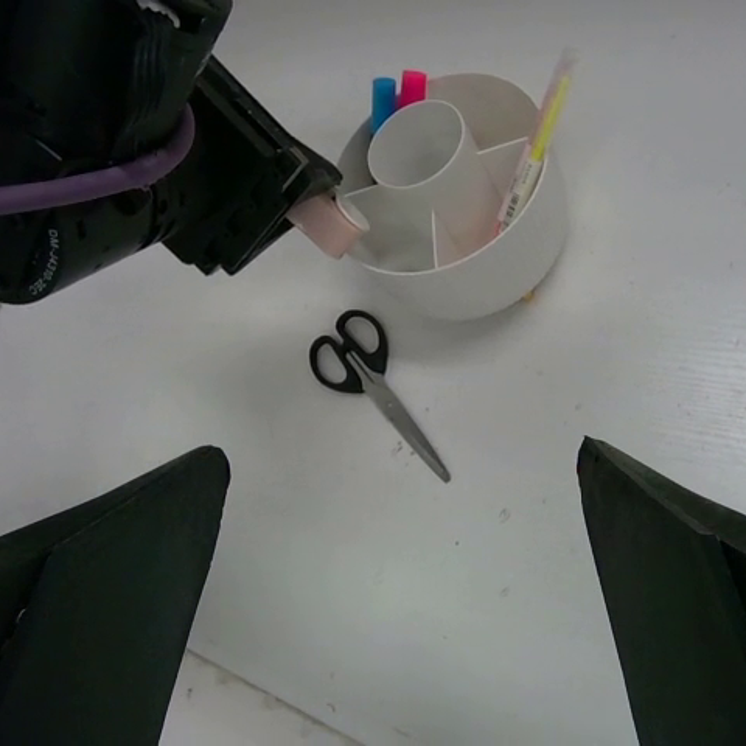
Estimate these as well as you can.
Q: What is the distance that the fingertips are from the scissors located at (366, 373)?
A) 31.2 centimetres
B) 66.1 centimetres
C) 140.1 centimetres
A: A
